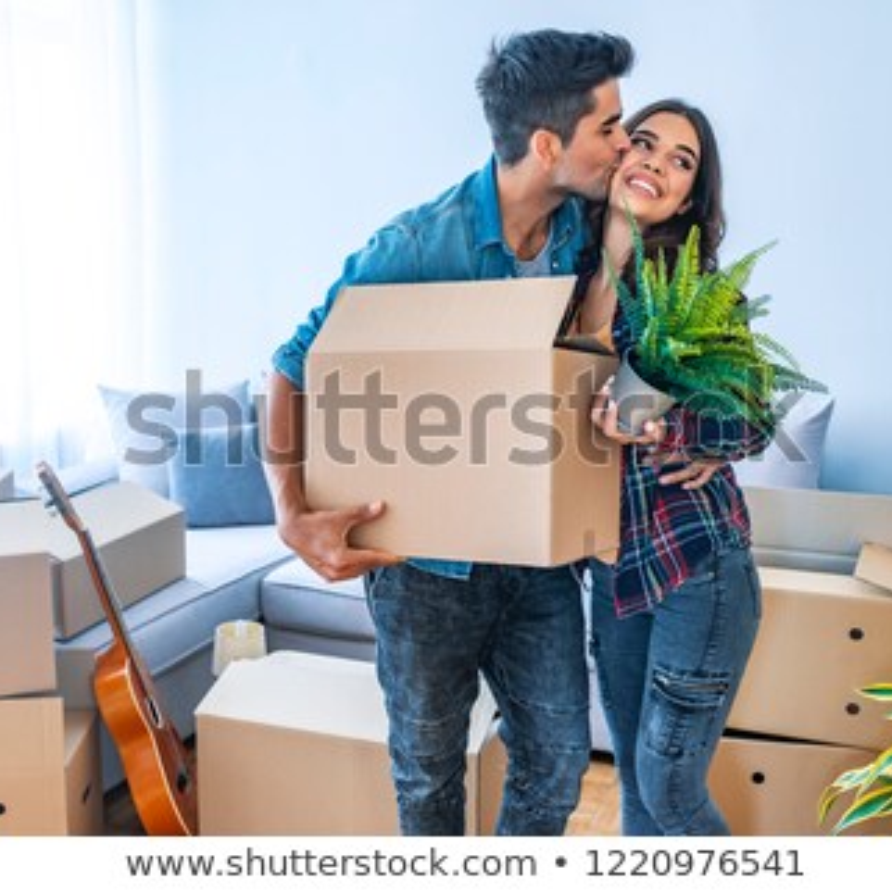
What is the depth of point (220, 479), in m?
2.930
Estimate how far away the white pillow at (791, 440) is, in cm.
260.9
